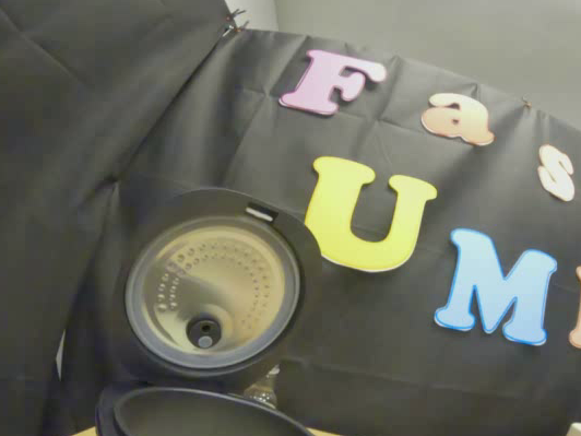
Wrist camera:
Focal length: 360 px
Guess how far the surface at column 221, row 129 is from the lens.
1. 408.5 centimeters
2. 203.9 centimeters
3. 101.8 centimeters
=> 3.
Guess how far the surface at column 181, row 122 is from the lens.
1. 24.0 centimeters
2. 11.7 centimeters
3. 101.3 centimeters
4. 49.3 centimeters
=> 3.
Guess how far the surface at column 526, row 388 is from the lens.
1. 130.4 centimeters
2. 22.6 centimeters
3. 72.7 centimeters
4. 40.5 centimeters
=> 3.
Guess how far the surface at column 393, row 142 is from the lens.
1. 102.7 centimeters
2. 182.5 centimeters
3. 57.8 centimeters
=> 1.
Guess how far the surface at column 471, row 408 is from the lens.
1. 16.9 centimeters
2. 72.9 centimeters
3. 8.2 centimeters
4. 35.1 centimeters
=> 2.
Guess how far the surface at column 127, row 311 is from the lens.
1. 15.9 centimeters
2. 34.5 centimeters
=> 2.
